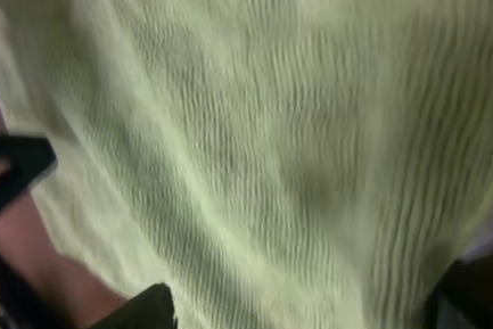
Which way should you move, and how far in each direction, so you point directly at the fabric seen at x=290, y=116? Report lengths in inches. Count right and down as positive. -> [-0.1, -1.8]
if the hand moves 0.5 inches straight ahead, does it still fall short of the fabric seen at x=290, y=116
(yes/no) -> yes
